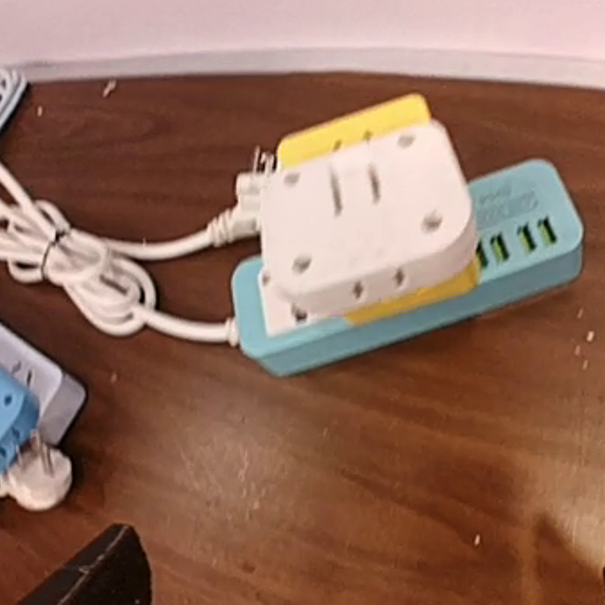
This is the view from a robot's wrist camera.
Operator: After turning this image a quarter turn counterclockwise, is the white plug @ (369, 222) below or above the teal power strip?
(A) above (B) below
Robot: B
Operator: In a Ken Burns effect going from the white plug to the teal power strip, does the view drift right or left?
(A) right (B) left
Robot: A
